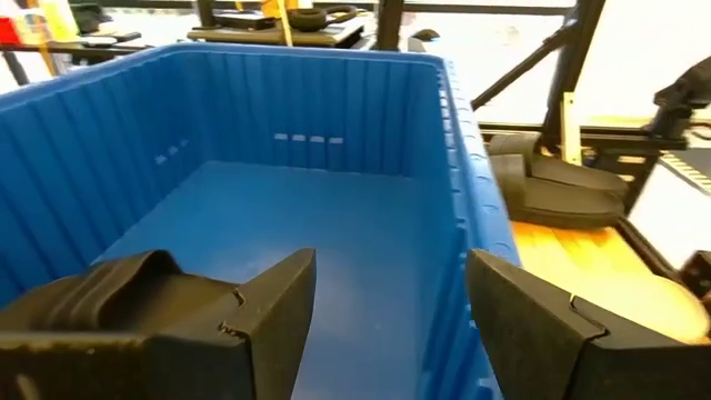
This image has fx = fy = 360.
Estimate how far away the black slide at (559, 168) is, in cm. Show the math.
Actual size: about 18.8 cm
Opposite edges: (496, 135), (599, 190)
Size in pixels = sqrt((599 - 496)^2 + (190 - 135)^2) = 117 px
Distance = focal length * actual size / size in pixels = 360 * 18.8 / 117 = 57.8 cm
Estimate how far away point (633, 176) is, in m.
0.760
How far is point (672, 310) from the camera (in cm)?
37.0
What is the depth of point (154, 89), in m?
0.520
